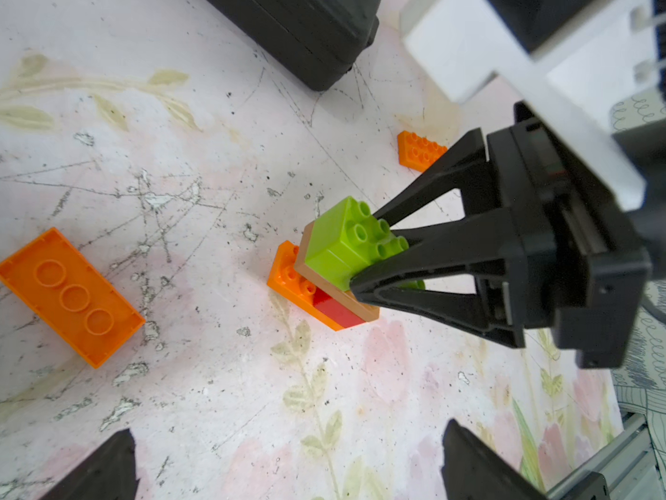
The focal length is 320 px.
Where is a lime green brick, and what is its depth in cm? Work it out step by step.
Position in the image: (337, 250)
Edge pixels: (312, 269), (381, 219)
Apparent span = sqrt((381 - 312)**2 + (269 - 219)**2) = 85 px
True span ~ 4.4 cm
Depth = focal length * true span / apparent span = 320 * 4.4 / 85 = 16.6 cm
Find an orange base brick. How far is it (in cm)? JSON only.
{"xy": [287, 273], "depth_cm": 19.6}
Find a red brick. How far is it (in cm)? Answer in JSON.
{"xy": [335, 310], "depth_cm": 20.4}
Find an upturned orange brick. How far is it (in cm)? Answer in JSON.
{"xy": [66, 296], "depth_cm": 15.8}
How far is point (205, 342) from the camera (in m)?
0.20
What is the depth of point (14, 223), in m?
0.16
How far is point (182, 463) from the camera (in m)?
0.18
